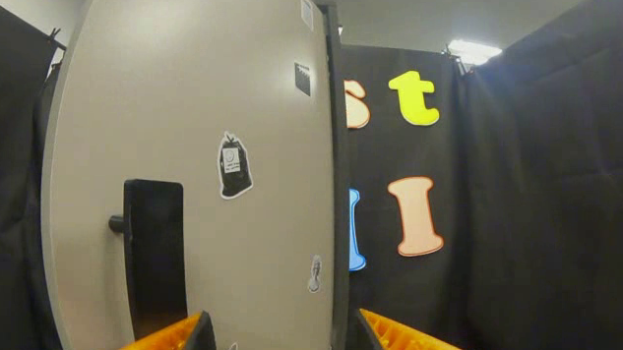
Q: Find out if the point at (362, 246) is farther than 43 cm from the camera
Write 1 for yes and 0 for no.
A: 1
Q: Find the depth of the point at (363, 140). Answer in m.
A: Roughly 1.080 m.
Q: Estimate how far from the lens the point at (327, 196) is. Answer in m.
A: The point at (327, 196) sits about 0.401 m away.
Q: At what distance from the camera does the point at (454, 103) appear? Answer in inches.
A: Approximately 45.9 in.
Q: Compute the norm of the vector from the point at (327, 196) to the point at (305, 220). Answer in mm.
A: approx 71 mm
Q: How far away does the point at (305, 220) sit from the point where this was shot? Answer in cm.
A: 34.1 cm.
